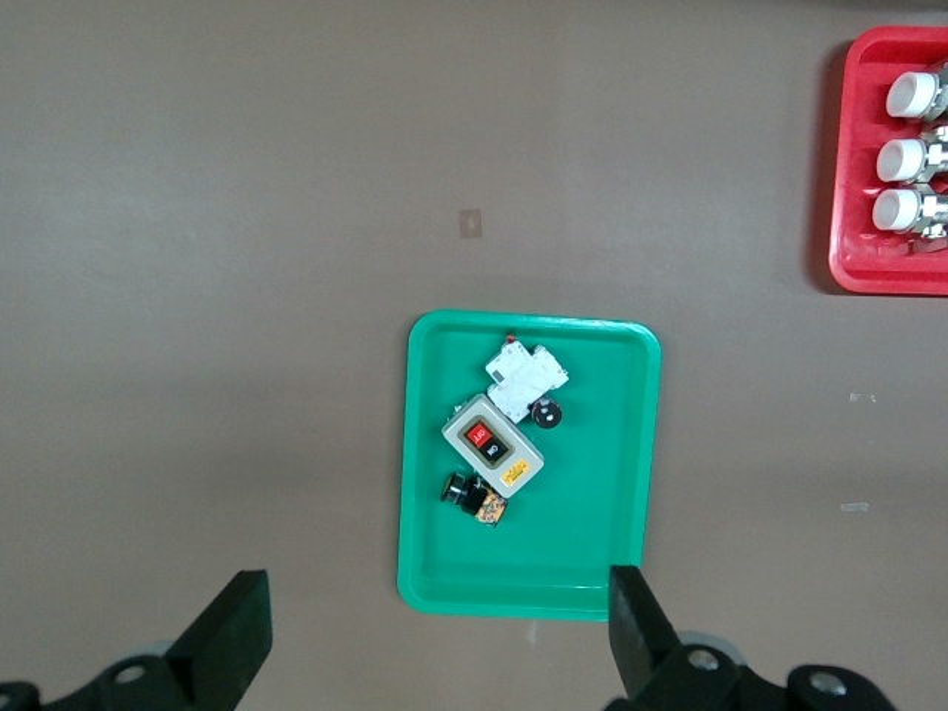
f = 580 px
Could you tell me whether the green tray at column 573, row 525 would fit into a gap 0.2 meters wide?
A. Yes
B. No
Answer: B
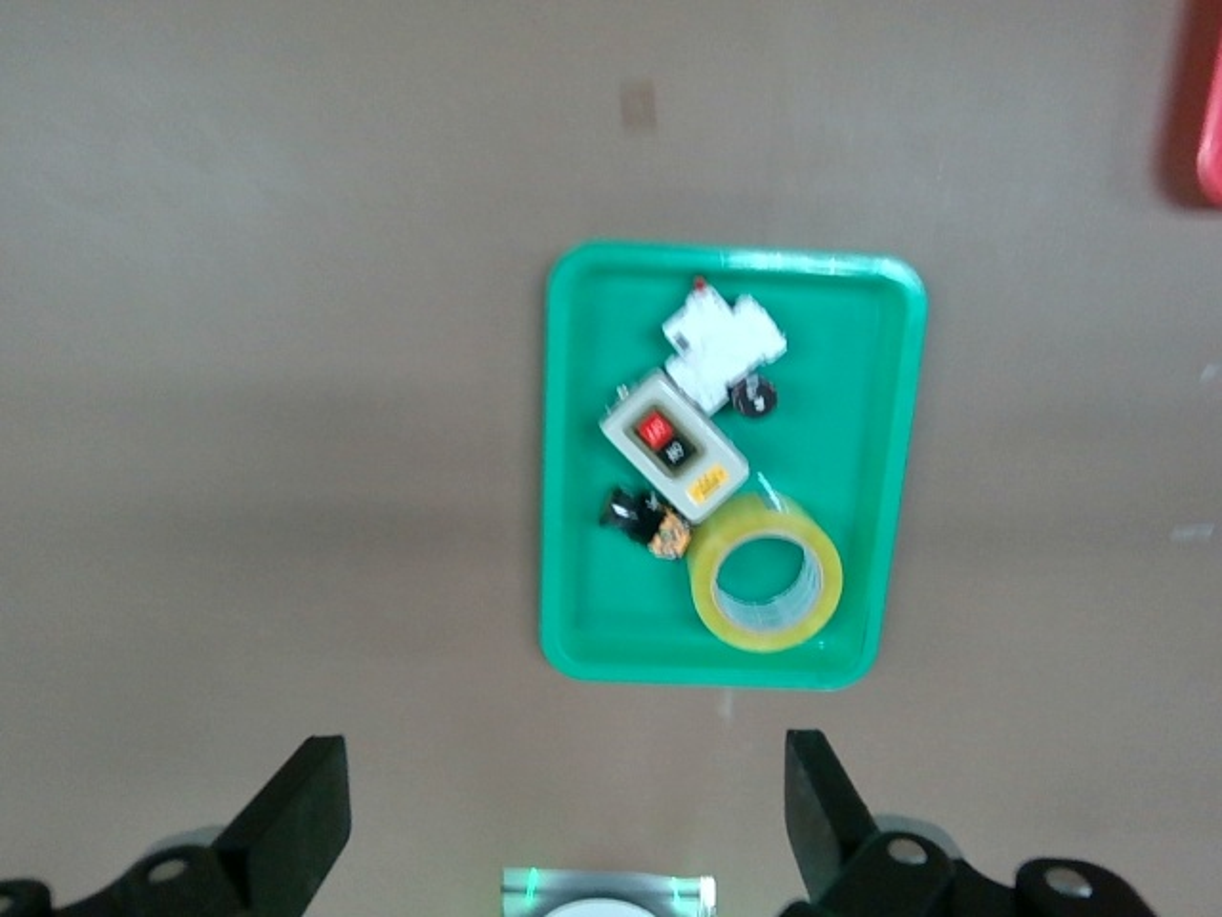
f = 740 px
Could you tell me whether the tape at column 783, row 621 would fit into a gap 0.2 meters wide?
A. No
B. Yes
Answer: B
